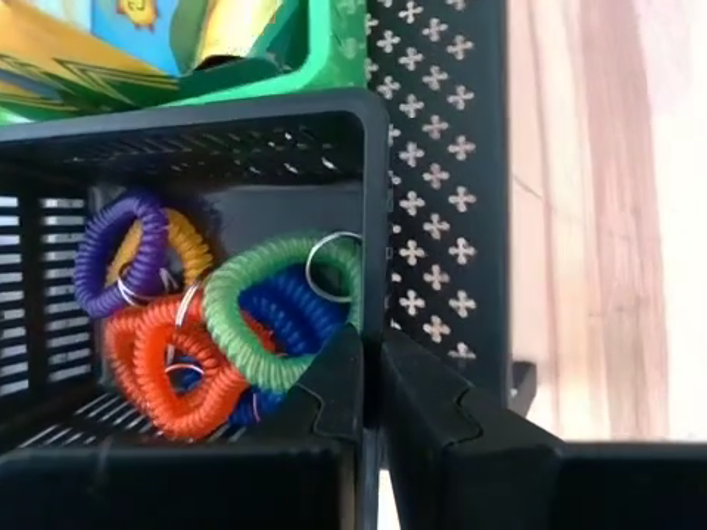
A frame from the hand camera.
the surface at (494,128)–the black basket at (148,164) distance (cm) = 10.8
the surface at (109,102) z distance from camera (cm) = 14.1
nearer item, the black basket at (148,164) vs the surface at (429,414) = surface at (429,414)
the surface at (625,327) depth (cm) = 24.7
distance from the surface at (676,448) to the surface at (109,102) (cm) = 15.7
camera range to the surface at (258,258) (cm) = 14.3
